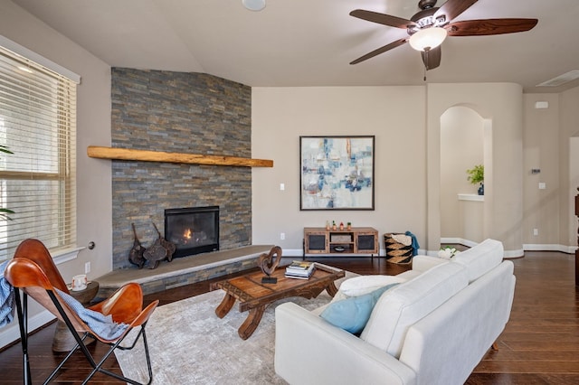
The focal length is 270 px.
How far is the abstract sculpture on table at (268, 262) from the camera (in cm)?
247.3
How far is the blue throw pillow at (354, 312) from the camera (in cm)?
127.6
